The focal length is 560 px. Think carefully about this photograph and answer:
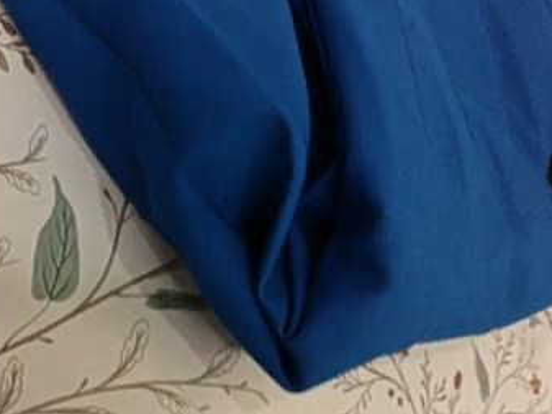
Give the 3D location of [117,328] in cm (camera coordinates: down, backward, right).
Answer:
(3.3, -14.4, -4.2)

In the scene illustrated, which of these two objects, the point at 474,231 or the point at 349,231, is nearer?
the point at 349,231

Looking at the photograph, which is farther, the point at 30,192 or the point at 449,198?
the point at 449,198

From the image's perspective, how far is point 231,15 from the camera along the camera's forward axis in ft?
0.478

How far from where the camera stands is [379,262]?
0.149m

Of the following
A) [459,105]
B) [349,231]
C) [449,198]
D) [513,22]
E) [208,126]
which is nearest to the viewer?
[208,126]

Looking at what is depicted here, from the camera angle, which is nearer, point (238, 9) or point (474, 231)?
point (238, 9)

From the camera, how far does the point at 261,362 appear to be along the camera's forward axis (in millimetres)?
145

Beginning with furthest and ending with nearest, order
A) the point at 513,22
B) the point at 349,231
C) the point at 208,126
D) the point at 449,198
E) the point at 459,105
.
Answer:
the point at 513,22 → the point at 459,105 → the point at 449,198 → the point at 349,231 → the point at 208,126

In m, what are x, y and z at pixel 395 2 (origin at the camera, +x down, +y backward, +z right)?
(-0.077, -0.200, 0.047)

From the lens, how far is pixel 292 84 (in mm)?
146

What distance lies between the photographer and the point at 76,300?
0.139m

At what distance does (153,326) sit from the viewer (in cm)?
15.1

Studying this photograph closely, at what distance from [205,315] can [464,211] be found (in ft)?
0.301

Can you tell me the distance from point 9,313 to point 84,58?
0.237ft

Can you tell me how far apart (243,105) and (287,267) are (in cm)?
4.6

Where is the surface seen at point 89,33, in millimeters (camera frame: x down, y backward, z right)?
(-48, -142, -50)

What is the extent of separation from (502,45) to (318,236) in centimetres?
17.0

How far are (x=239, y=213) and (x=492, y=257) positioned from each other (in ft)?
0.343

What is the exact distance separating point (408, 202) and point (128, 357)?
0.293 feet

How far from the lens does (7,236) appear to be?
0.433ft

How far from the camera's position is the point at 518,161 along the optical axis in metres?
0.241

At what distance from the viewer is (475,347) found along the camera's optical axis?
259 millimetres
